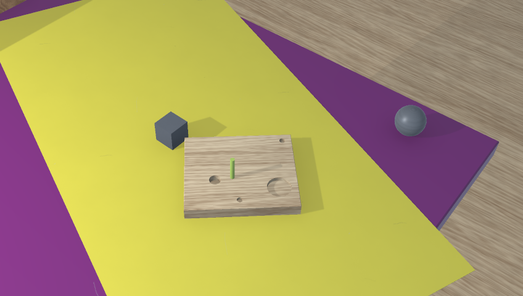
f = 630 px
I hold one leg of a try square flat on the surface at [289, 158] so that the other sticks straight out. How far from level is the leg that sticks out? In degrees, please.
90°

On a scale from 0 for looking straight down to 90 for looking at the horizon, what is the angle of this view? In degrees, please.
44°

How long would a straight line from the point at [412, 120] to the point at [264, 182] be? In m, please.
0.21 metres

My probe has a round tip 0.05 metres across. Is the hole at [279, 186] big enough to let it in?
no

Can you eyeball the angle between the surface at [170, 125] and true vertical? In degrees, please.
90°

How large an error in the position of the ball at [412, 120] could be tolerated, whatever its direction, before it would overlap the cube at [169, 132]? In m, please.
0.26 metres

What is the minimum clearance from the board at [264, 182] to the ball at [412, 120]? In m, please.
0.14 metres

